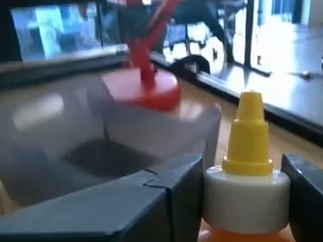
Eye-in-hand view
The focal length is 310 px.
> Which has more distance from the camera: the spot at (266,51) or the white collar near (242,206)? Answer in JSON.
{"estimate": "spot at (266,51)"}
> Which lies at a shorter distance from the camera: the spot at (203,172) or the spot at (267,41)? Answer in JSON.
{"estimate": "spot at (203,172)"}
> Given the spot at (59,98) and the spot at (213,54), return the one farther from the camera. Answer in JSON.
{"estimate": "spot at (213,54)"}
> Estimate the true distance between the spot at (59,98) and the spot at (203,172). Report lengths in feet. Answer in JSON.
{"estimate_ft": 1}
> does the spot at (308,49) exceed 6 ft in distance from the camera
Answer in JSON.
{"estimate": true}
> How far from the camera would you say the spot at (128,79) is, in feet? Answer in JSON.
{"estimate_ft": 2}
